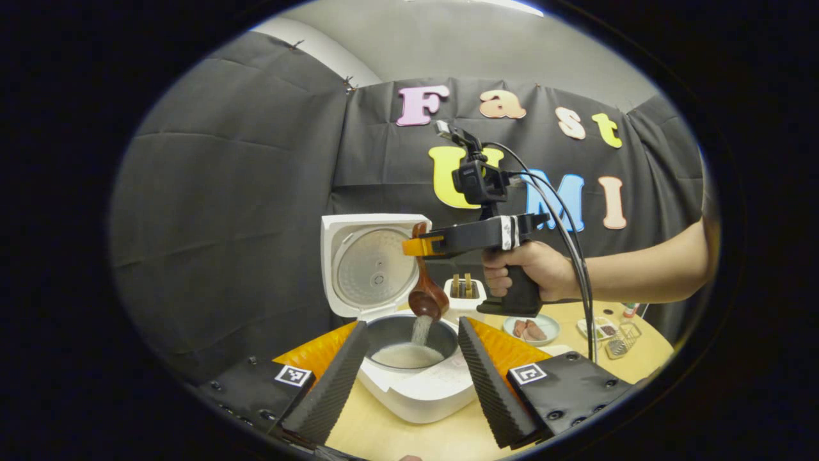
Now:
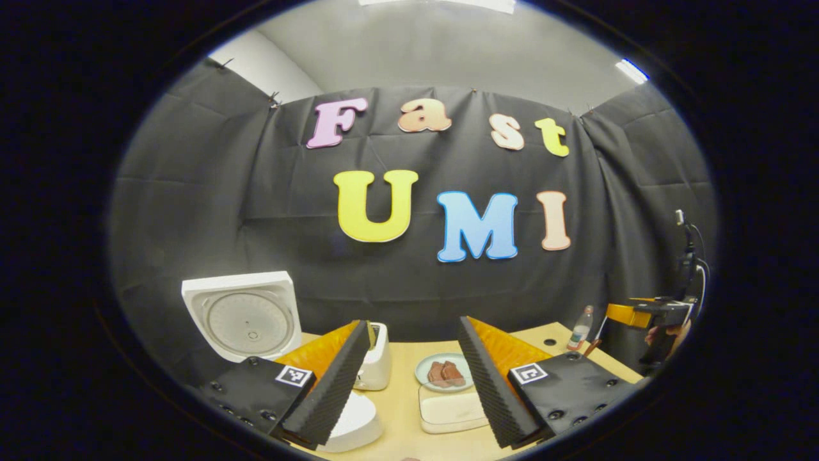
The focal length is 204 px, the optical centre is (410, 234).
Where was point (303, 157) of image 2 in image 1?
[394, 133]
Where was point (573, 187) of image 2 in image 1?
[627, 174]
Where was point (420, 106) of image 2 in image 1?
[496, 96]
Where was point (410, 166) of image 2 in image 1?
[494, 146]
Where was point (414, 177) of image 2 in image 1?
[500, 155]
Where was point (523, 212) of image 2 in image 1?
[588, 192]
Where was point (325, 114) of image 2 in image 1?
[410, 97]
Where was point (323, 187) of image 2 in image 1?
[416, 160]
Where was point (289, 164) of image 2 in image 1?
[380, 138]
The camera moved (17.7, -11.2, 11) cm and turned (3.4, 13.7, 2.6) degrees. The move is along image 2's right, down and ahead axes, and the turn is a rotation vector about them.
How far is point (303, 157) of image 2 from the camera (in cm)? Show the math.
Same point in image 1: (394, 133)
Lens distortion: too large to triangulate
Depth ≈ 80.8 cm
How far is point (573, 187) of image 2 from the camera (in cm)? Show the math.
Same point in image 1: (627, 174)
Lens distortion: too large to triangulate
Depth ≈ 78.3 cm
